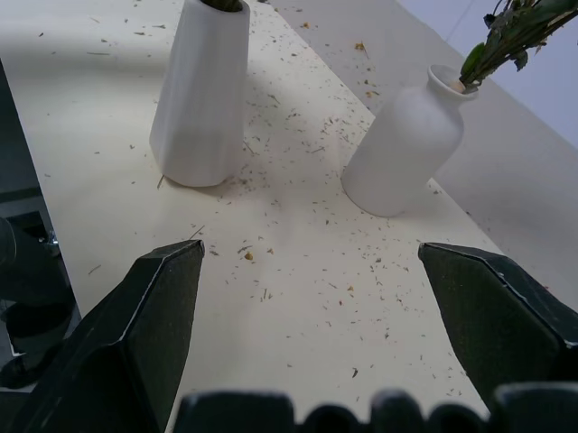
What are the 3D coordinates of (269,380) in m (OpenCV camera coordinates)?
(-0.011, 0.108, 0.234)

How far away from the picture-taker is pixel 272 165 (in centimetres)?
36.4

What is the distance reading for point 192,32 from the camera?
0.742 ft

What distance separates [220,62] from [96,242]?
154mm

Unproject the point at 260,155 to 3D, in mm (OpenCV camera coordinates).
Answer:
(-26, -62, 367)

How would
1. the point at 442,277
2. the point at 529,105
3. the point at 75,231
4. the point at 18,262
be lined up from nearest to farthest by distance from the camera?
the point at 442,277, the point at 75,231, the point at 18,262, the point at 529,105

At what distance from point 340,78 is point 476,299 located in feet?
1.650

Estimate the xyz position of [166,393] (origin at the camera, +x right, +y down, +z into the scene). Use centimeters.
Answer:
(-2.4, 3.6, 7.1)

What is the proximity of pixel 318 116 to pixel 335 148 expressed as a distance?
0.186 feet

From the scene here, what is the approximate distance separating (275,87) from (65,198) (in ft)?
0.942

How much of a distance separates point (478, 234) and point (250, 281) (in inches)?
10.84

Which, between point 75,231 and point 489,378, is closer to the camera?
point 489,378

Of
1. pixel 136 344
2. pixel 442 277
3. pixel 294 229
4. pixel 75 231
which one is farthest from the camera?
pixel 294 229

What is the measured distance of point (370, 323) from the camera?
0.937ft

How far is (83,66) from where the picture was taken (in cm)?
36.5

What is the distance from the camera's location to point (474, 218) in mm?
417

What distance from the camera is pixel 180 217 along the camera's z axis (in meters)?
0.290

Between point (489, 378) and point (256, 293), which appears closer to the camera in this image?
point (489, 378)

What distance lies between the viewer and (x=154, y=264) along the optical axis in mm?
75

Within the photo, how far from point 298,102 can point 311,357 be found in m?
0.315

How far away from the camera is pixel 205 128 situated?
26.9 cm

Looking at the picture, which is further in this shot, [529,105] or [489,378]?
[529,105]

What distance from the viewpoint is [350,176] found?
36.1 cm
